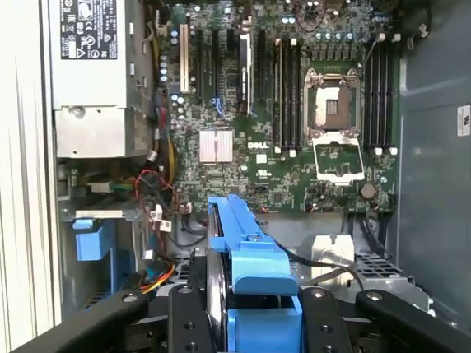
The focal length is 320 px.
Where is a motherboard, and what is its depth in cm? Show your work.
Pixel: (280, 85)
Edges: (170, 99), (396, 99)
Span in pixels = 396 - 170 = 226 px
True span ~ 30.6 cm
Depth = focal length * true span / span in pixels = 320 * 30.6 / 226 = 43.3 cm
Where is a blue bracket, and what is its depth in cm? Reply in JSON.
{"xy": [95, 237], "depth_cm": 30.5}
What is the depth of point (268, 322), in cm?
9.0
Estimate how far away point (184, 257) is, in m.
0.453
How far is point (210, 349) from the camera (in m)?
0.074
